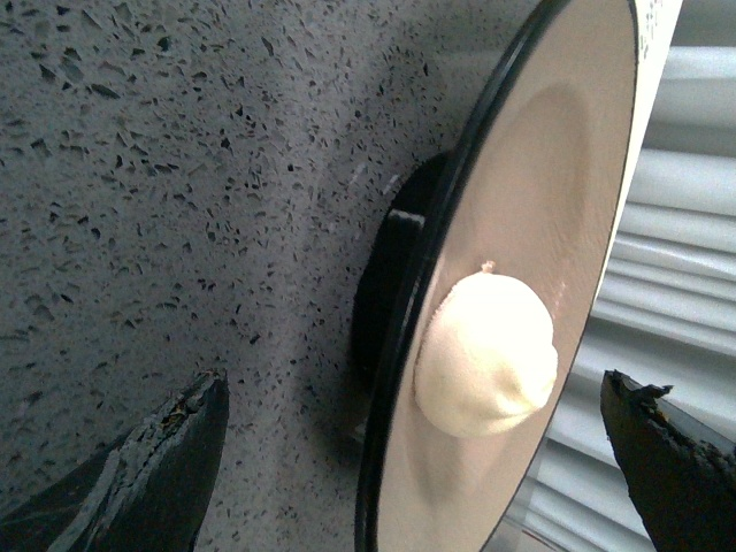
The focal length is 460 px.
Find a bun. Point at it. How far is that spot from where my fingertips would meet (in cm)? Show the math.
Where the fingertips would meet: at (404, 384), depth ≈ 10.0 cm
Bun: at (489, 351), depth ≈ 13.7 cm
Forward = object depth - fingertip depth = 13.7 - 10.0 = 3.7 cm
Right of the fingertips ≈ 2.8 cm
Down from the fingertips ≈ -0.2 cm
Straight-line distance = sqrt(forward^2 + right^2 + down^2) = sqrt(3.7^2 + 2.8^2 + (-0.2)^2) = 4.6 cm
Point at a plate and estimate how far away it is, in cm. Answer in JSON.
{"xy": [541, 173], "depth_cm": 20.1}
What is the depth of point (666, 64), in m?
0.502
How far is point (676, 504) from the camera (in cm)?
7.8
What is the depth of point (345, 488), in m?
0.183
